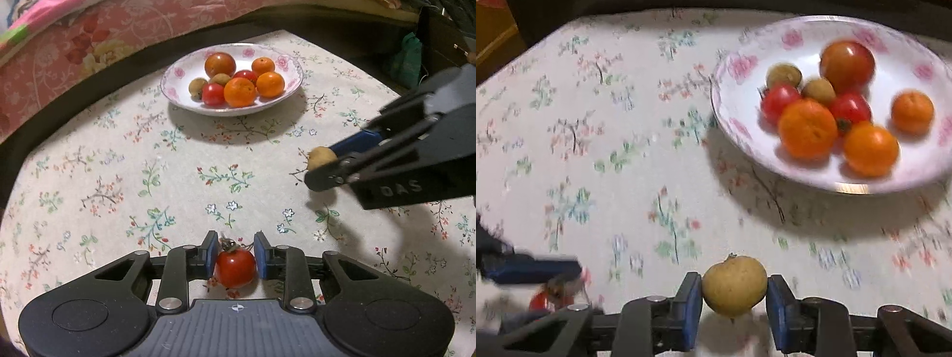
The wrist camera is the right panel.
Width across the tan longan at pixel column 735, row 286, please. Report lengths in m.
I'd estimate 0.026 m.
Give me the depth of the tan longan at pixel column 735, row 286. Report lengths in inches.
Around 5.1 in.
